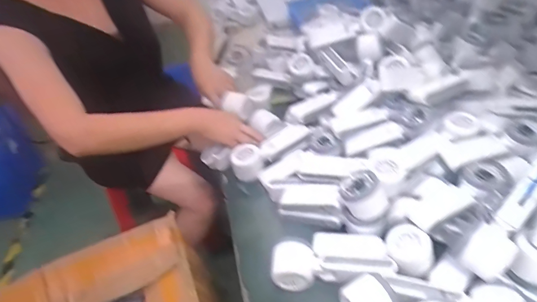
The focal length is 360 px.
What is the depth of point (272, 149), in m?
0.67
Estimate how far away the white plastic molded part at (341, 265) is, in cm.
51.0
